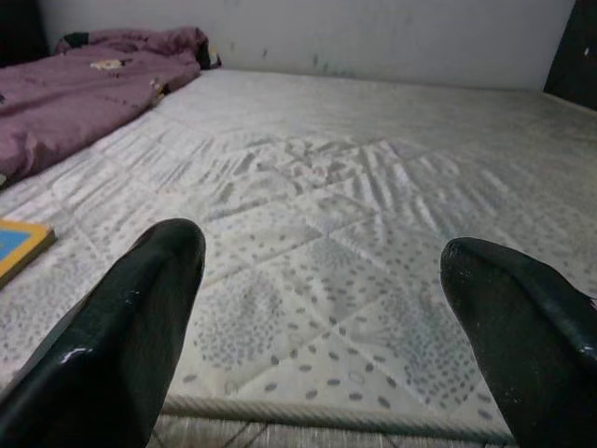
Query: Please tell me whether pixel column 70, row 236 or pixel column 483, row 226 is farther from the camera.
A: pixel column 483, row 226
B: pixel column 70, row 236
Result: A
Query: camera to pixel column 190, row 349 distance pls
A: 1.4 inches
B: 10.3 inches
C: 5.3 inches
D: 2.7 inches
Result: B
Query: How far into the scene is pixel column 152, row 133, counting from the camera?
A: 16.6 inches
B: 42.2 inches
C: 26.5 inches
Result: C
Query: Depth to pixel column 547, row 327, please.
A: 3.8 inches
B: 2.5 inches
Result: B
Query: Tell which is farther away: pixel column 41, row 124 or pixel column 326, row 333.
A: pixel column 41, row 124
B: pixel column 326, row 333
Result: A
